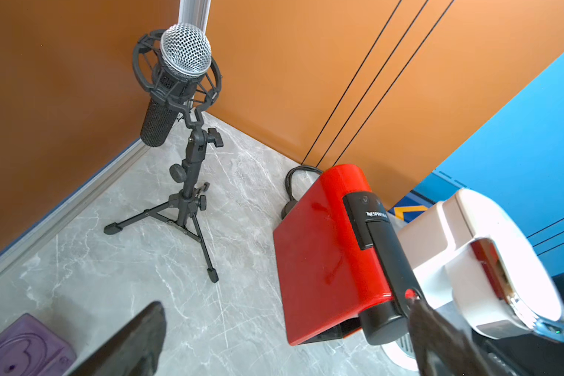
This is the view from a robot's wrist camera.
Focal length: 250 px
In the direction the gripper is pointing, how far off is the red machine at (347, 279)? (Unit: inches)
5.5 inches
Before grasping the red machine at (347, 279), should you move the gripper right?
yep
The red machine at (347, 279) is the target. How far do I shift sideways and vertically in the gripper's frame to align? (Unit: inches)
right: 2.6 inches, then down: 5.6 inches
